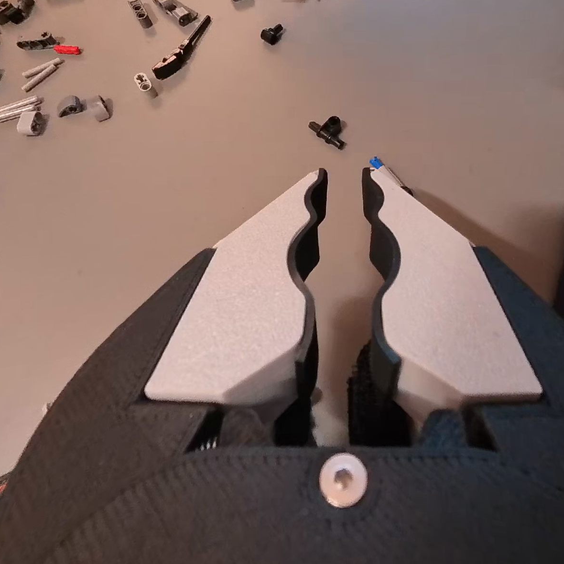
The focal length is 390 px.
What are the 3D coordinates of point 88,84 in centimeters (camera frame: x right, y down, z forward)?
(-12.0, -12.7, 24.8)

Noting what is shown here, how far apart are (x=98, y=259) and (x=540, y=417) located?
21.1cm

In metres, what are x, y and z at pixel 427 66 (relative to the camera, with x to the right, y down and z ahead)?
(0.092, -0.137, 0.212)

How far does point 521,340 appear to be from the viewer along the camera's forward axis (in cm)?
6.8

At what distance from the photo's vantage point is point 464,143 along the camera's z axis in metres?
0.20

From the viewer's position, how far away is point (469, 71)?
0.676 feet

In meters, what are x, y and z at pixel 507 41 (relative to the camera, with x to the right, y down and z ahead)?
(0.146, -0.156, 0.206)

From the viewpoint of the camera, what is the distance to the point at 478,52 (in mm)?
208

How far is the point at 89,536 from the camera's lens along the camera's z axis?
5.5 cm

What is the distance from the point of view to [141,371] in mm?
75

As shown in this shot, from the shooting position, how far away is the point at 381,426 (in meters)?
0.18

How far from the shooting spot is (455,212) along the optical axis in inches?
7.50

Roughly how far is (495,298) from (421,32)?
0.740 ft

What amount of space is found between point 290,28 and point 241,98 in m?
0.06

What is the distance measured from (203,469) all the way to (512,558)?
38mm

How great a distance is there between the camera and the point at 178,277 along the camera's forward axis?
92mm
